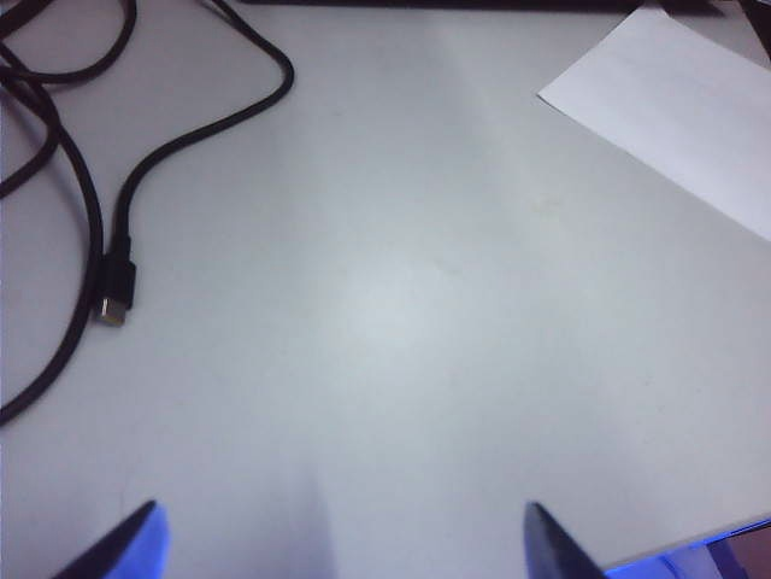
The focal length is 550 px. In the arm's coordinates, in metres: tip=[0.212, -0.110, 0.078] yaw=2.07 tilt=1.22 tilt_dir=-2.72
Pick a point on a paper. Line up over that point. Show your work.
Paper: pixel (683, 103)
Spot straight below the gripper: below the picture
Error right in the picture: about 0.203 m
Error up in the picture: about 0.288 m
Picture right, in the arm's axes = (cos(yaw), sin(yaw)) = (cos(2.07), sin(2.07)) = (-0.479, 0.878)
Picture up, in the arm's axes = (-sin(yaw), cos(yaw)) = (-0.878, -0.479)
Move = error right * picture right + error up * picture up = 0.203 * (-0.479, 0.878) + 0.288 * (-0.878, -0.479) = (-0.350, 0.040) m
Goal = tip + move = (0.212, -0.110) + (-0.350, 0.040) = (-0.138, -0.070) m
Distance to move = sqrt((-0.350)^2 + 0.040^2) = 0.352 m
Lined up to begin with (within 0.02 m)? 0.352 >= 0.02, so no
